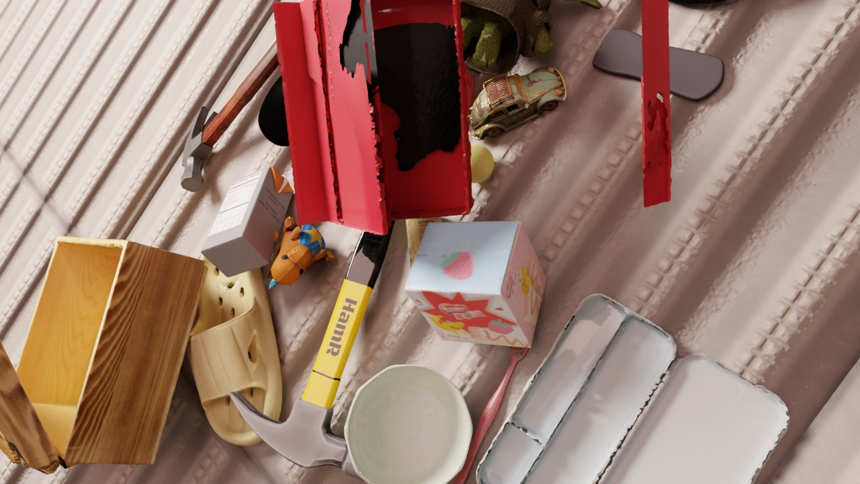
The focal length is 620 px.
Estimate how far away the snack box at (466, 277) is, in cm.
56.1
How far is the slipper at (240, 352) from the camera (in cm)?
71.7
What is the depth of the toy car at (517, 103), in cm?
63.5
